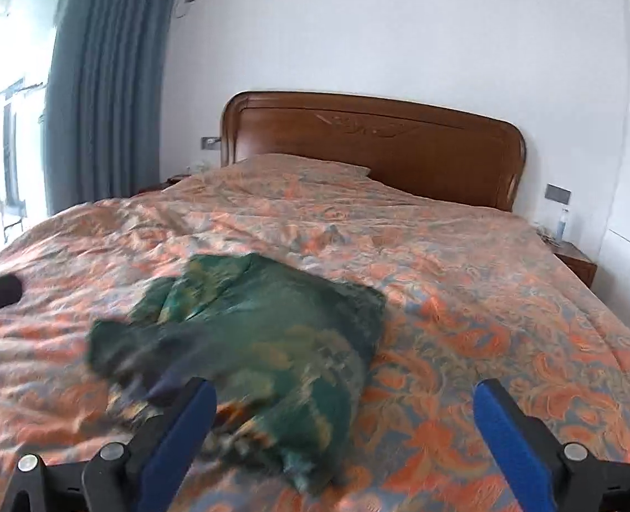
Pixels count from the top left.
From where the picture was taken, the surface at (282, 85) is about 2.00 m away.
The distance from the camera to the surface at (154, 158) is 2.39 m.
From where the picture was taken, the surface at (201, 207) is about 1.23 m away.
The surface at (549, 146) and the surface at (241, 102) differ in depth, and the closer of them is the surface at (549, 146).
The surface at (549, 146) and the surface at (476, 173) sit about 0.57 m from each other.
